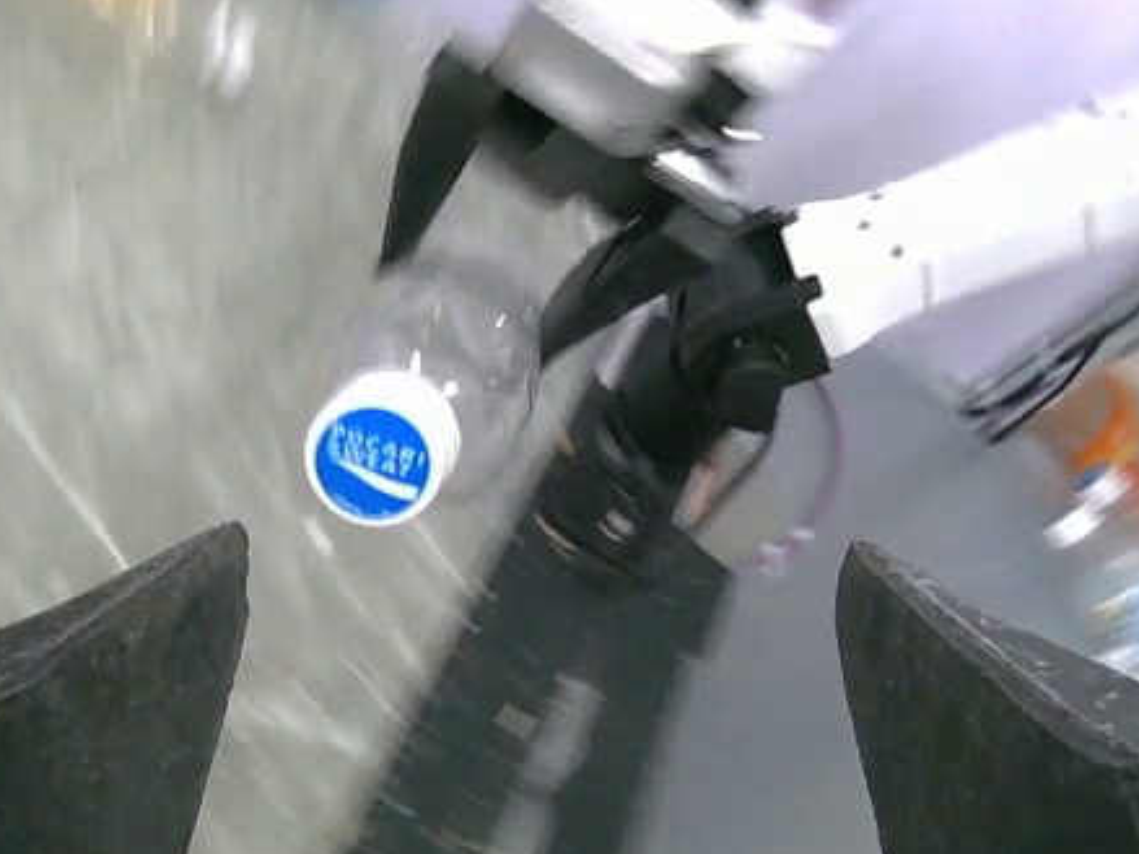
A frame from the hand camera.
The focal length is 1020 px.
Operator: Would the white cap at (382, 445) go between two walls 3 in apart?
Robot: yes
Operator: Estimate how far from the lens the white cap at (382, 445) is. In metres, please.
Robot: 0.207 m
